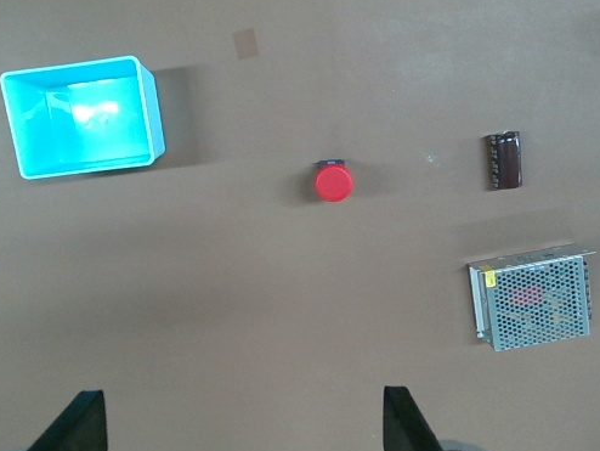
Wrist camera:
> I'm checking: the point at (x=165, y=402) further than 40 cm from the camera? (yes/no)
Yes.
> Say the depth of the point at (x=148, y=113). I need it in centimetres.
47.6 cm from the camera.
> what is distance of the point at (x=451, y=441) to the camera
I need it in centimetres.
Roughly 62.6 cm.
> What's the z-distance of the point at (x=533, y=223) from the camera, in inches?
It's about 22.3 in away.
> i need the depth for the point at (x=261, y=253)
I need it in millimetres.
Approximately 569 mm.
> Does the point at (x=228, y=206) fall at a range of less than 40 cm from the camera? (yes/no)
No.
